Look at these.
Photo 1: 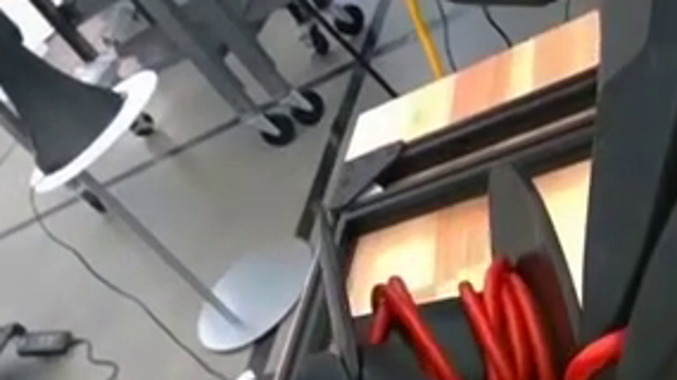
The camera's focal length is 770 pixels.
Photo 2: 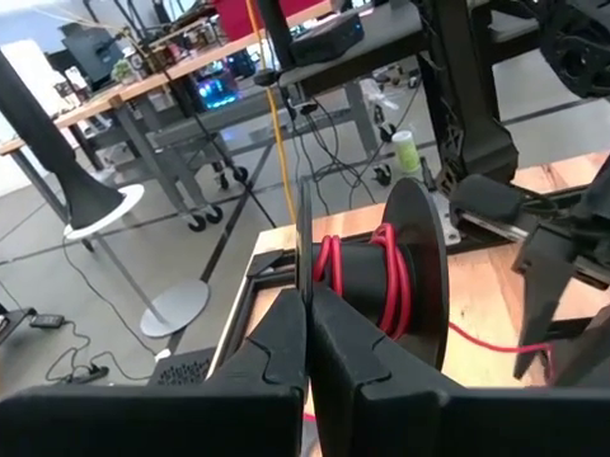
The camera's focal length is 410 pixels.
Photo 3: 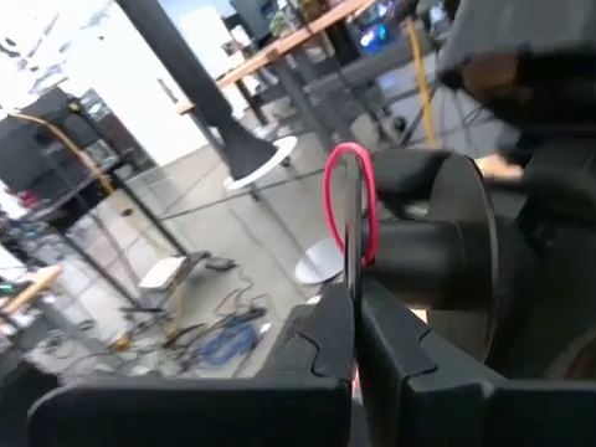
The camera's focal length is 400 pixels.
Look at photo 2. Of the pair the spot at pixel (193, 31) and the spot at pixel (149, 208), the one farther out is the spot at pixel (149, 208).
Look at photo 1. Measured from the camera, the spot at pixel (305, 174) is 2.5 m away.
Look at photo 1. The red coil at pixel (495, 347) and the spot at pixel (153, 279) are 2.5 m apart.
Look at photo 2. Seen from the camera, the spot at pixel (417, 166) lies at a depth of 2.3 m.
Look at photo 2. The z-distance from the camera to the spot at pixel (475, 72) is 0.5 m.
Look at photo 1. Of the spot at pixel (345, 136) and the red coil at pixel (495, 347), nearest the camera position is the red coil at pixel (495, 347).
